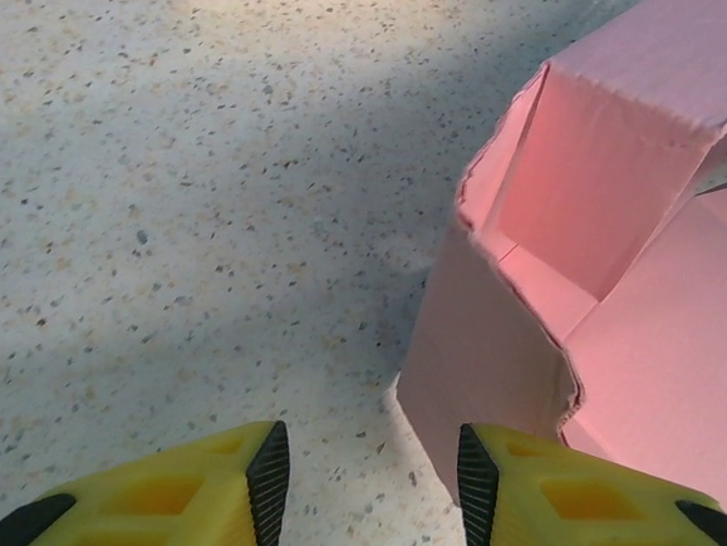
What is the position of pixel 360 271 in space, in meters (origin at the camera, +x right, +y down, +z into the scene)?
(-0.001, 0.000, 0.186)

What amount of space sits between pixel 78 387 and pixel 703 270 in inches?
10.19

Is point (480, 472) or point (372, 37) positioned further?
point (372, 37)

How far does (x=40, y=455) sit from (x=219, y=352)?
0.187ft

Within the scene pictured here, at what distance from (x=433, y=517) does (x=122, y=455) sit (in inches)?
3.87

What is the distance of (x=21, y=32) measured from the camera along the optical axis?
196 millimetres

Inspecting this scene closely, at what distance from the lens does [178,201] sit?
0.596 ft

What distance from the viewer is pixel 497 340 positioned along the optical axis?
0.322ft

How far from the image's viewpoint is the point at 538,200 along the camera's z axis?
0.125 metres

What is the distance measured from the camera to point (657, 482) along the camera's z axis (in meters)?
0.067

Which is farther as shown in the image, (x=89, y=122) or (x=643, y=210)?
(x=89, y=122)

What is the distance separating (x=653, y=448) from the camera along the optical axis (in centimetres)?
18.2

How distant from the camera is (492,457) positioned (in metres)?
0.074

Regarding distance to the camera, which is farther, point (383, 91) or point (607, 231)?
point (383, 91)

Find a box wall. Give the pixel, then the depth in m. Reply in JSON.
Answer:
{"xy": [643, 345], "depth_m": 0.200}

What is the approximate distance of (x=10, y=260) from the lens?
161 mm

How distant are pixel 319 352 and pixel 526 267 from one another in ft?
0.245

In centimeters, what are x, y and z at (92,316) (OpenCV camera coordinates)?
(-8.8, 1.4, 15.9)
